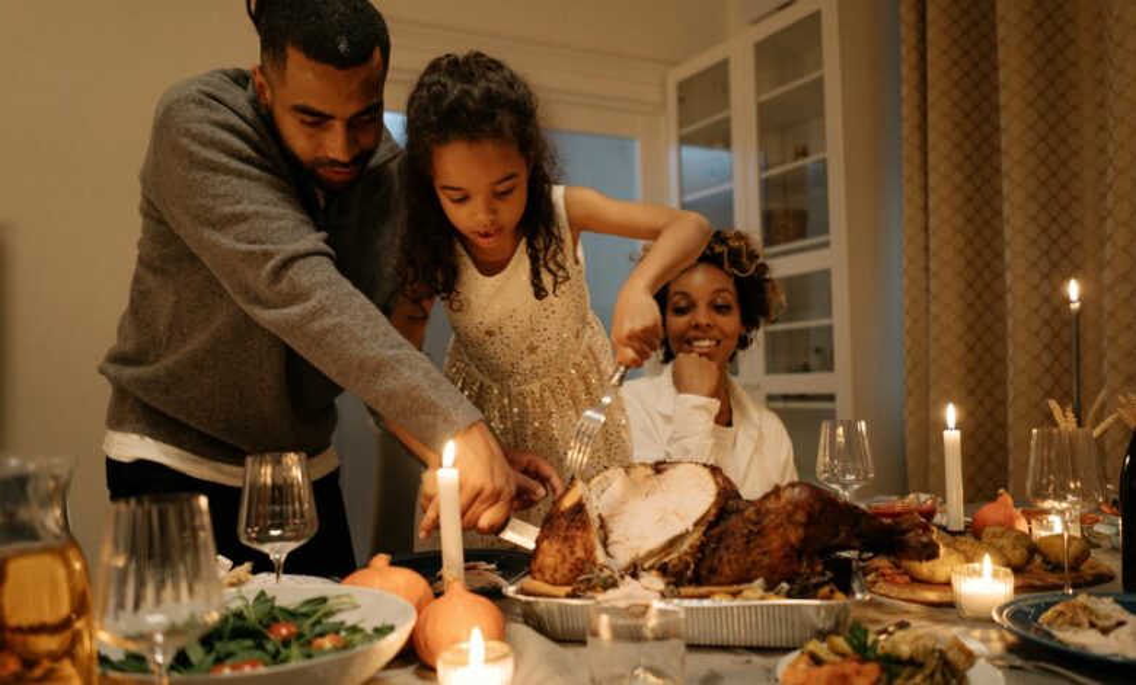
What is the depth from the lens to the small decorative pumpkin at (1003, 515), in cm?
129.4
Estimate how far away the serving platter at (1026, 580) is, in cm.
104.3
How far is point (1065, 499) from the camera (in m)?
1.058
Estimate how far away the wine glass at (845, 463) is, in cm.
144.1
